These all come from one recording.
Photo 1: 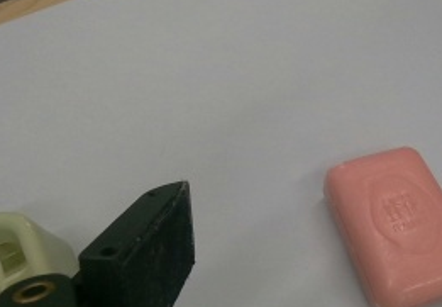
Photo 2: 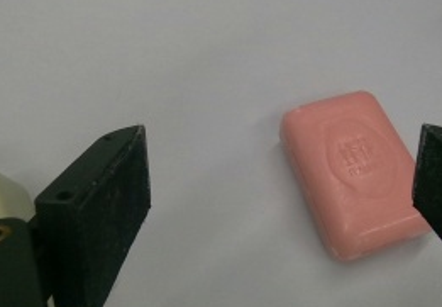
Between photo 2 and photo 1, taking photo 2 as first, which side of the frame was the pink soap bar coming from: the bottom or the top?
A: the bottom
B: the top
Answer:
B
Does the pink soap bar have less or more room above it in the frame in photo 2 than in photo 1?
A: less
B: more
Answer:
A
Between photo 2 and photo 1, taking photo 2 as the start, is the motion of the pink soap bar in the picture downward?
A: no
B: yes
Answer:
B
